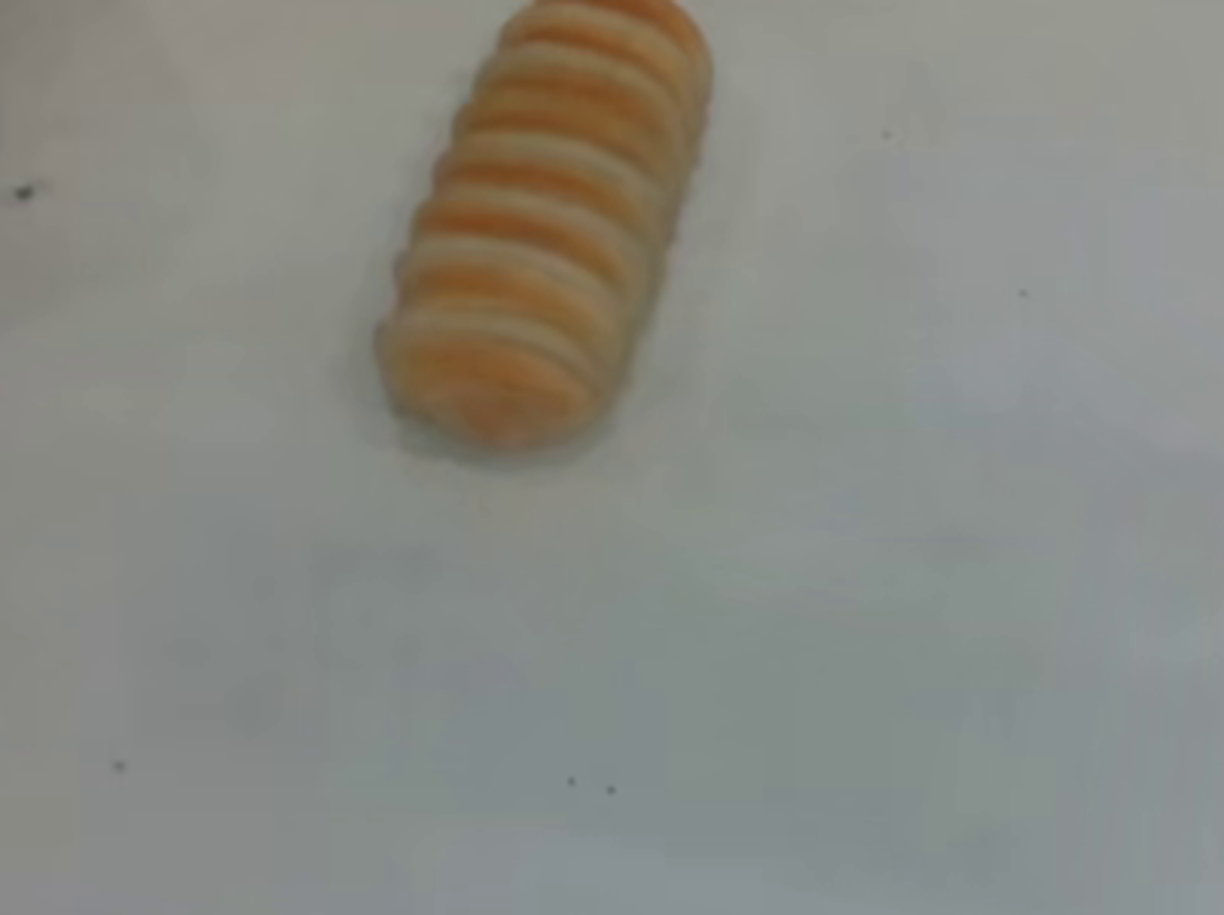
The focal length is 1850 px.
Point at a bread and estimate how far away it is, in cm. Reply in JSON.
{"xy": [532, 260], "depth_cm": 45.4}
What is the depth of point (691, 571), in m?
0.47
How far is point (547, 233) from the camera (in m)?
0.46
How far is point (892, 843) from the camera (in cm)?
44.4
